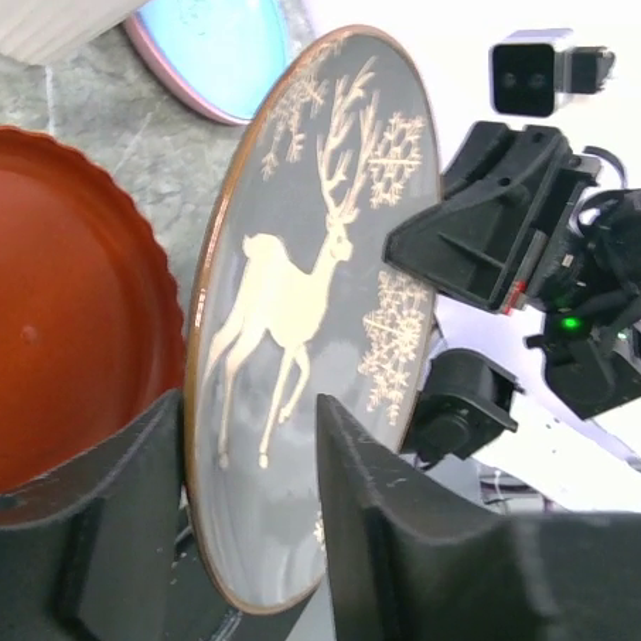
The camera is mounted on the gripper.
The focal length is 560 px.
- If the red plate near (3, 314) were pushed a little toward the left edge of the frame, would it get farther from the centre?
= yes
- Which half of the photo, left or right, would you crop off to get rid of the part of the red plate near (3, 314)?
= left
